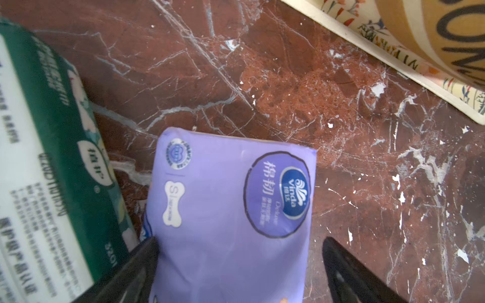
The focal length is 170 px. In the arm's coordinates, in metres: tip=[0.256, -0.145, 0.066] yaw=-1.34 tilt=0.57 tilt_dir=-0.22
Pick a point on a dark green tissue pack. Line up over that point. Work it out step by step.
Dark green tissue pack: pixel (52, 147)
Going straight down, the gripper lands at: (241, 246)
Error right in the image ≈ -0.090 m
Error up in the image ≈ 0.051 m
Image right, in the arm's axes = (cos(yaw), sin(yaw)) = (cos(-1.34), sin(-1.34)) = (0.229, -0.973)
Image up, in the arm's axes = (-sin(yaw), cos(yaw)) = (0.973, 0.229)
Move = error right · image right + error up · image up = -0.090 · (0.229, -0.973) + 0.051 · (0.973, 0.229) = (0.029, 0.099) m
Goal = tip + move = (0.256, -0.145) + (0.029, 0.099) = (0.285, -0.046) m
Distance to move = √(0.029² + 0.099²) = 0.103 m
Lined up before moving (within 0.02 m)? 0.103 ≥ 0.02, so no
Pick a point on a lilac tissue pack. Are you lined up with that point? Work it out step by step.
Lilac tissue pack: pixel (231, 199)
Going straight down, the gripper lands at: (241, 246)
Error right in the image ≈ -0.007 m
Error up in the image ≈ 0.026 m
Image right, in the arm's axes = (cos(yaw), sin(yaw)) = (cos(-1.34), sin(-1.34)) = (0.229, -0.973)
Image up, in the arm's axes = (-sin(yaw), cos(yaw)) = (0.973, 0.229)
Move = error right · image right + error up · image up = -0.007 · (0.229, -0.973) + 0.026 · (0.973, 0.229) = (0.024, 0.013) m
Goal = tip + move = (0.256, -0.145) + (0.024, 0.013) = (0.280, -0.132) m
Distance to move = √(0.024² + 0.013²) = 0.027 m
Lined up (within 0.02 m)? 0.027 ≥ 0.02, so no
